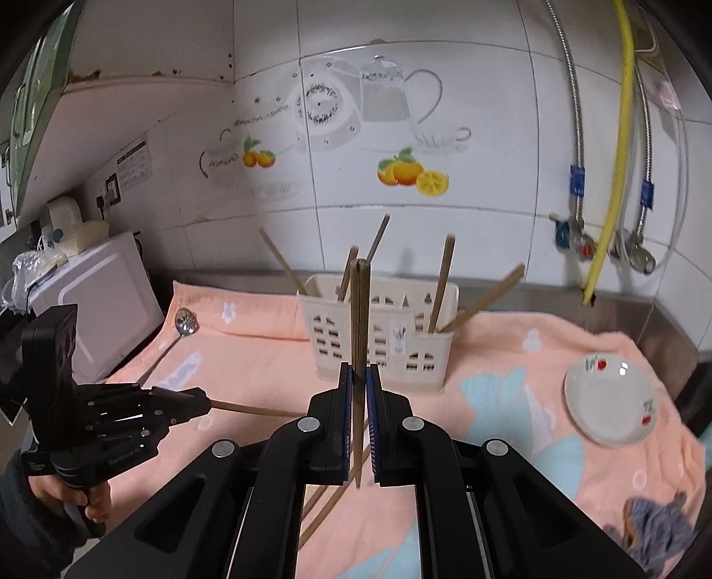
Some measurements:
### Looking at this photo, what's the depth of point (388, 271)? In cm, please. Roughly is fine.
43

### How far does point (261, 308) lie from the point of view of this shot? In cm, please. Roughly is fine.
49

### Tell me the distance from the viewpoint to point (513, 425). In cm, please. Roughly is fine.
29

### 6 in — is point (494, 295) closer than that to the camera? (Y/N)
N

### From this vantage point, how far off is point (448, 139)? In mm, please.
302

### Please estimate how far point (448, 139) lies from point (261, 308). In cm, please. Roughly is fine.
42

